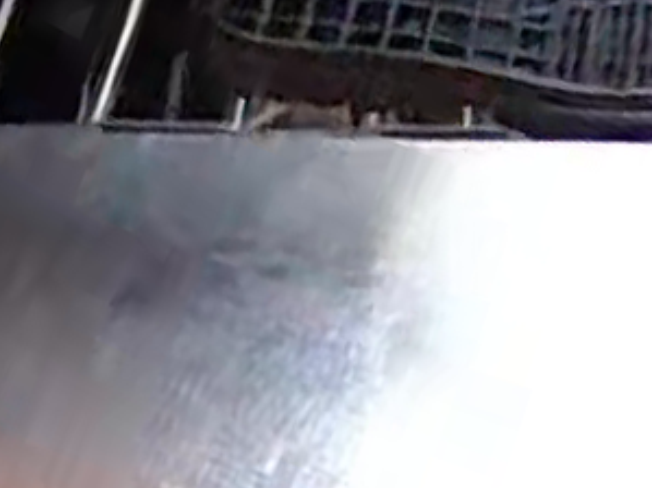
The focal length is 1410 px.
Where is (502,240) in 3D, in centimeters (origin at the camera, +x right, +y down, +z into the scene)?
(7.4, -0.1, 58.9)

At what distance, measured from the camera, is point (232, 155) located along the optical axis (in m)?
0.610

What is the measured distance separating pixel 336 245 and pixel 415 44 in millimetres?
126

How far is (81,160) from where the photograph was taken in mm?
625

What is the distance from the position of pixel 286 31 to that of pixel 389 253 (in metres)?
0.136

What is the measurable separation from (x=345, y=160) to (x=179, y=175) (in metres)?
0.072

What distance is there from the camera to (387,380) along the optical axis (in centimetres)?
55.5

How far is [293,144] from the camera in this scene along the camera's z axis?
0.610 m

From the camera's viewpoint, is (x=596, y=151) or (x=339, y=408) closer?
(x=339, y=408)

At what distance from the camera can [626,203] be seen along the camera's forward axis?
595 mm

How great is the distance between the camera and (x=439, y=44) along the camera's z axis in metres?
0.662

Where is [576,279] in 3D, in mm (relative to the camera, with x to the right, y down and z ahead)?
(104, 15, 584)

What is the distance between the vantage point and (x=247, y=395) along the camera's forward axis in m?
0.546

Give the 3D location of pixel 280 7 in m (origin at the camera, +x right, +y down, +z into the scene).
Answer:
(-0.021, -0.110, 0.661)

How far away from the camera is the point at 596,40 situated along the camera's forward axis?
0.671 metres

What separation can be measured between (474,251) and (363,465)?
10.4cm

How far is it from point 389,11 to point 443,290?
0.157 meters

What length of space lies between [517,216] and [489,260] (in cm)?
2.4

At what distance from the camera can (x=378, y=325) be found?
0.564 meters
